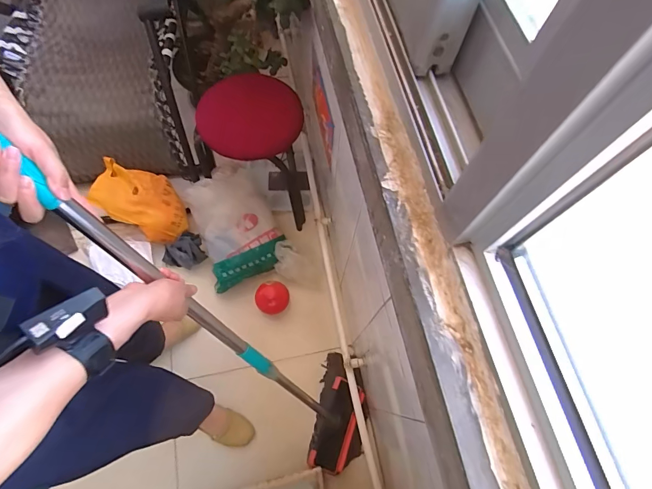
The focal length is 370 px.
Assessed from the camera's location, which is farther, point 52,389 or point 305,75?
point 305,75

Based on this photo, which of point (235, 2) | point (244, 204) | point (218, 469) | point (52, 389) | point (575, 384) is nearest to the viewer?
point (575, 384)

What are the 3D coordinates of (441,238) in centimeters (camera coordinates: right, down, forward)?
(8.6, -0.5, 27.5)

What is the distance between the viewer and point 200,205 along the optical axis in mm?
1213

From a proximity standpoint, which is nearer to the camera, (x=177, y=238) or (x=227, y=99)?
(x=227, y=99)

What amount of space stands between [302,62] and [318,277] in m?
0.936

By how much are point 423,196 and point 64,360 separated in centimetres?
37.1

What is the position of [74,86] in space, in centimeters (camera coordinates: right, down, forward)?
(-78.5, -49.1, 116.5)

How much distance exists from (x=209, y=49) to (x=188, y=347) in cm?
105.9

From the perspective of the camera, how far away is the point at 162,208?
4.089 ft

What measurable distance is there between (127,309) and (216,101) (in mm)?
789

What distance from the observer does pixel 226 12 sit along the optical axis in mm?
1071

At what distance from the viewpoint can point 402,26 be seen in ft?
1.044

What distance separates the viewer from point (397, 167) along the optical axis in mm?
316

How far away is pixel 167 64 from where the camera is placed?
3.522 ft

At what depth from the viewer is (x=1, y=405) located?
0.312 meters

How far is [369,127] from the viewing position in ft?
1.077

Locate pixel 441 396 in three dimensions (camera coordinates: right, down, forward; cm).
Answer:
(7.9, 10.3, 25.1)

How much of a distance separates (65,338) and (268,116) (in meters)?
0.824

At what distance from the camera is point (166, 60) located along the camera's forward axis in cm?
107.4

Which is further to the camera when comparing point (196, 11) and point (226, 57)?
point (196, 11)

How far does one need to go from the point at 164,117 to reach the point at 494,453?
119.3 centimetres

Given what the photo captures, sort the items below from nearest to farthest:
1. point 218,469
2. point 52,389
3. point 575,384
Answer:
point 575,384, point 52,389, point 218,469
